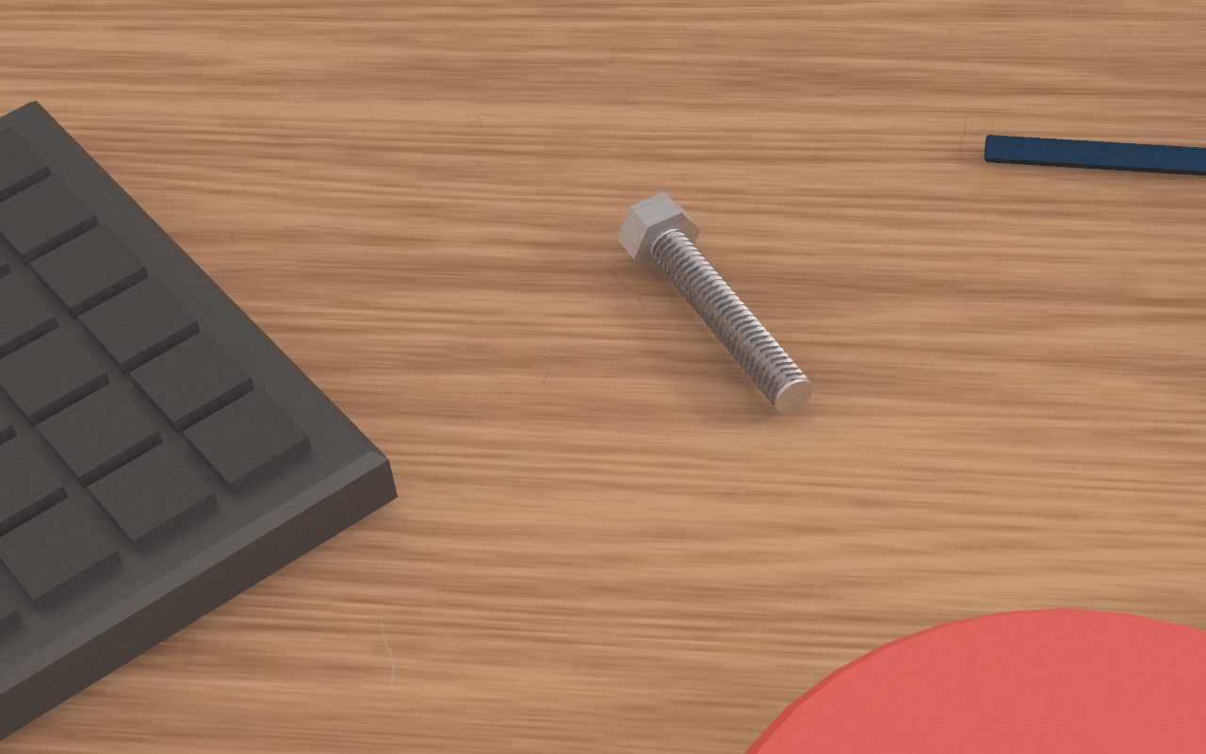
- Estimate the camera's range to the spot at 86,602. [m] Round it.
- 0.43 metres
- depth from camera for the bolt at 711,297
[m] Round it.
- 0.47 metres
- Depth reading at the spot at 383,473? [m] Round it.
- 0.45 metres
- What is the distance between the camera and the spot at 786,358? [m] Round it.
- 0.46 metres
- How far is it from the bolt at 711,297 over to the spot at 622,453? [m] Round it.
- 0.03 metres
